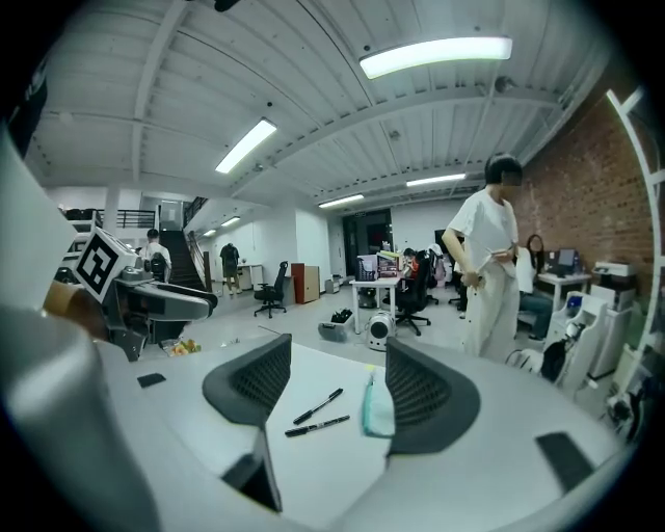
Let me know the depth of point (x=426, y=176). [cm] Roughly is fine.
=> About 285 centimetres
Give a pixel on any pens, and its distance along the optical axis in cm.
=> (x=318, y=406), 29 centimetres
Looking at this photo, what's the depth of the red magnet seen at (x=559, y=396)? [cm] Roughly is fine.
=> Not in the image
